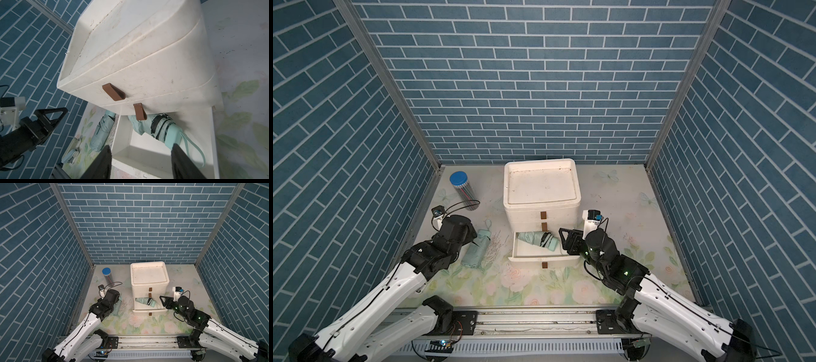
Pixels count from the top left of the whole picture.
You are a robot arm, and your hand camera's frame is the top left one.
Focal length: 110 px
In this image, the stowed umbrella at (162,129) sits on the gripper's right.
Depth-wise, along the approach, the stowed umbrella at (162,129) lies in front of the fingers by 4.8 in.
